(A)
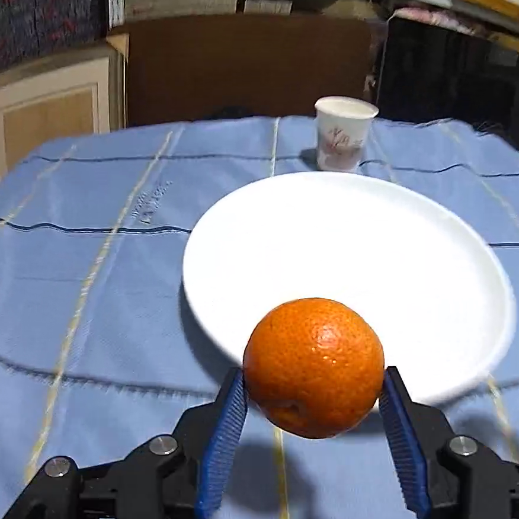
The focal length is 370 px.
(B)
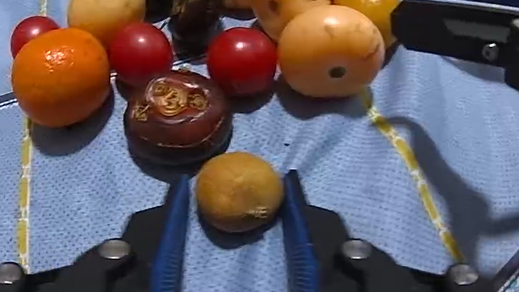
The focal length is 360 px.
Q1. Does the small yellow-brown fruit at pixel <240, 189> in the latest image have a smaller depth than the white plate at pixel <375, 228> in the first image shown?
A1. yes

